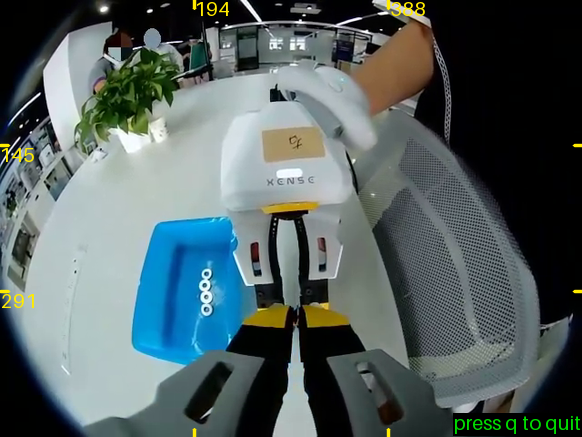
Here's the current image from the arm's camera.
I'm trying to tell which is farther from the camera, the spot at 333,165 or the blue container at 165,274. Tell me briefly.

The blue container at 165,274, it's more distant.

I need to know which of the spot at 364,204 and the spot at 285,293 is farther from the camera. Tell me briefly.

The spot at 364,204, by depth.

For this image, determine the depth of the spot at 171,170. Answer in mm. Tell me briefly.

I'd estimate 368 mm.

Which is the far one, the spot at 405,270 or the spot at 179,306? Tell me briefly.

The spot at 405,270 lies farther out.

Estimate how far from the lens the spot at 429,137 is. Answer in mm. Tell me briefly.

219 mm.

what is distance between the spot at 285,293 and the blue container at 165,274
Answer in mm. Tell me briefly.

Around 163 mm, point to point.

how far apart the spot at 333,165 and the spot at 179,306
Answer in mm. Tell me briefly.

Somewhere around 237 mm.

